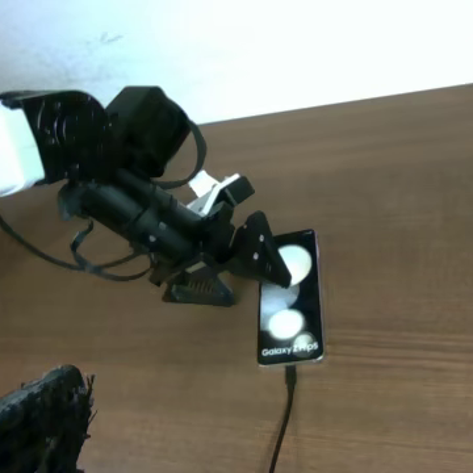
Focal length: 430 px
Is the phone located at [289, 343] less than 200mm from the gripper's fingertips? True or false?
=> false
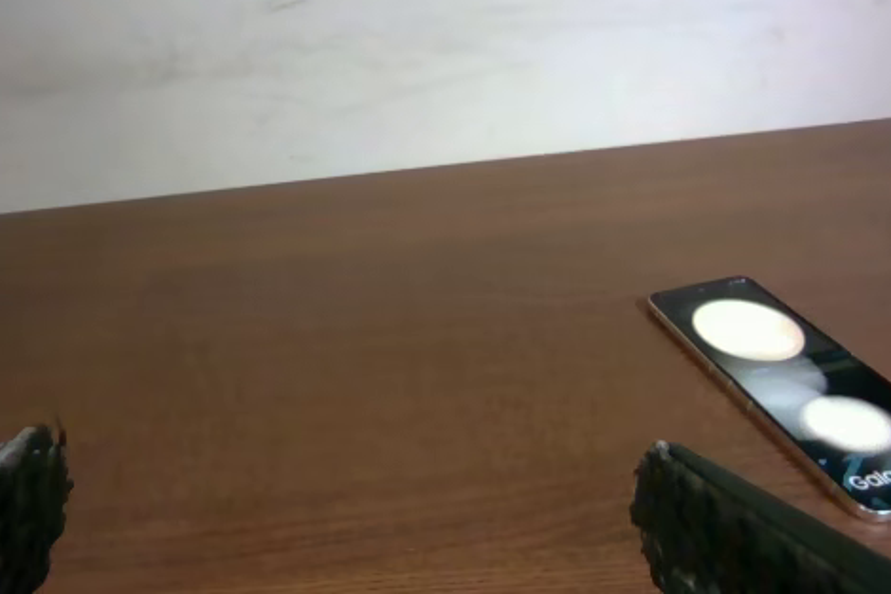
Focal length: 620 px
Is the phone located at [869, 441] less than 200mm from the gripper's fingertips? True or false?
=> false
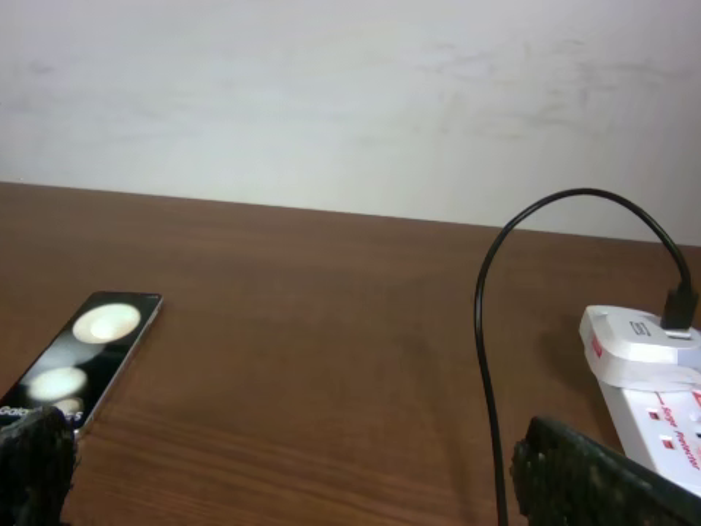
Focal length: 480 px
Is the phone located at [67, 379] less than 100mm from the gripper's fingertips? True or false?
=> false
